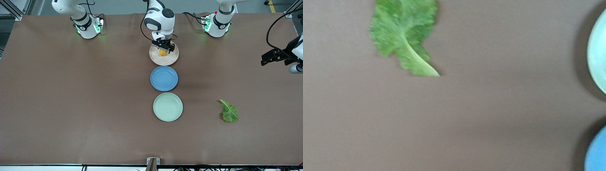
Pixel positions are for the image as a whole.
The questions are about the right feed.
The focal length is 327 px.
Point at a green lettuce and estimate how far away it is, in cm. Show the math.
Location: (404, 26)
Endpoints: (369, 31), (431, 30)
Size in pixels = sqrt((431 - 369)^2 + (31 - 30)^2) = 62 px
True size ≈ 11.2 cm
Distance from the camera = focal length * true size / size in pixels = 327 * 11.2 / 62 = 59.1 cm
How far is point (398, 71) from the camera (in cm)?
60.4
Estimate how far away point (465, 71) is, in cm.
59.8
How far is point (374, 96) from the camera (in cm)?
61.7
